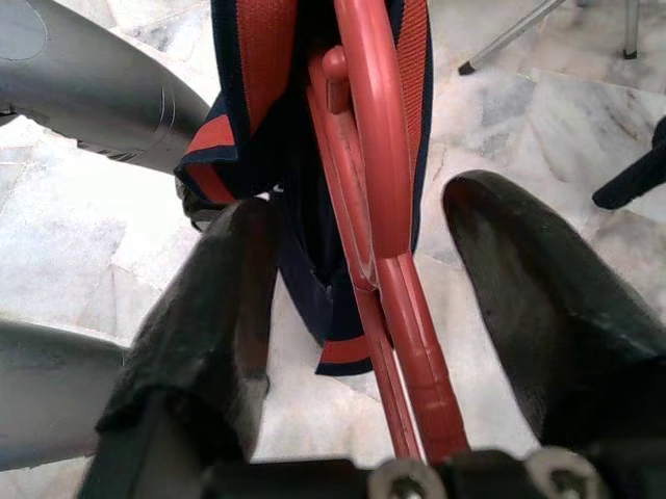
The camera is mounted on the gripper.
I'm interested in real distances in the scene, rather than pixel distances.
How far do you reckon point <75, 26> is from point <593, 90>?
Estimated: 110.5 cm.
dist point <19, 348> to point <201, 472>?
Around 29.0 cm, point to point.
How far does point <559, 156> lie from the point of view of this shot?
95.8 cm or so.
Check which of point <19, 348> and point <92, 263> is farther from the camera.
Looks like point <92, 263>.
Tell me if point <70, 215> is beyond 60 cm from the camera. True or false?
true
